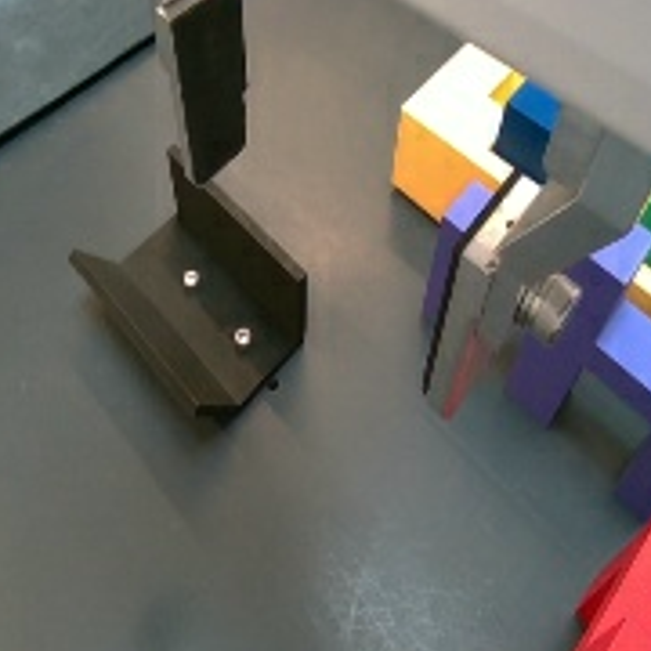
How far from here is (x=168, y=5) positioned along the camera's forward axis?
0.453 feet

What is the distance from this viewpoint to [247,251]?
0.344 metres

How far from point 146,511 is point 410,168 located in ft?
0.801

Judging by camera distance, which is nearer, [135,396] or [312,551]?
[312,551]

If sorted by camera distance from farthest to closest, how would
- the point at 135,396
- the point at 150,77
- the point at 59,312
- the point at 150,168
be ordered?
the point at 150,77, the point at 150,168, the point at 59,312, the point at 135,396

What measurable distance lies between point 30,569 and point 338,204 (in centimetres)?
26.7

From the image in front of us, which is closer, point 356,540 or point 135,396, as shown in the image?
point 356,540

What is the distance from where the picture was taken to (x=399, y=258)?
395 mm

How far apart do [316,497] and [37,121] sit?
33.2 centimetres

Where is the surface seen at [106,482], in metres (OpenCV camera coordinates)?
(-0.124, 0.067, 0.308)

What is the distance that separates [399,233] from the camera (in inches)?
15.97

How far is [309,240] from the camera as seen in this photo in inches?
15.68

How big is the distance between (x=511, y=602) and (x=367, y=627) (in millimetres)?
76

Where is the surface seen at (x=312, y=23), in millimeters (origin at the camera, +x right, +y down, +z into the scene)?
(-12, -203, 519)

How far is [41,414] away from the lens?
32.5 centimetres

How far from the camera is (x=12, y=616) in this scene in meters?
0.271

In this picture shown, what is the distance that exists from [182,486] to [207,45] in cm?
20.8

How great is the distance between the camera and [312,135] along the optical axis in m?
0.449

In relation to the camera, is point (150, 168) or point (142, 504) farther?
point (150, 168)

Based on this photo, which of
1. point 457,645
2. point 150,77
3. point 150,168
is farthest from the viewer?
point 150,77

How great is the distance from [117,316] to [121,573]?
10.8 centimetres

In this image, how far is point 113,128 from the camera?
1.458 feet

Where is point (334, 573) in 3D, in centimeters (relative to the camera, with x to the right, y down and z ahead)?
(0.5, 9.8, 29.2)
